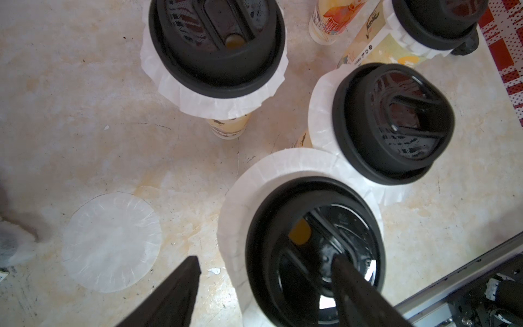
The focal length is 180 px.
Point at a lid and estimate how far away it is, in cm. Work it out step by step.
Pixel: (218, 41)
Opposite edges: (155, 49), (283, 49)
Span in the image = 283 − 155 = 128 px
True span ≈ 8.2 cm
Distance from the camera = focal length × true span / span in the image = 180 × 8.2 / 128 = 11.5 cm
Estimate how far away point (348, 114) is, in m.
0.127
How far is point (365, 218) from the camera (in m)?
0.107
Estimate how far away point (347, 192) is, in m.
0.116
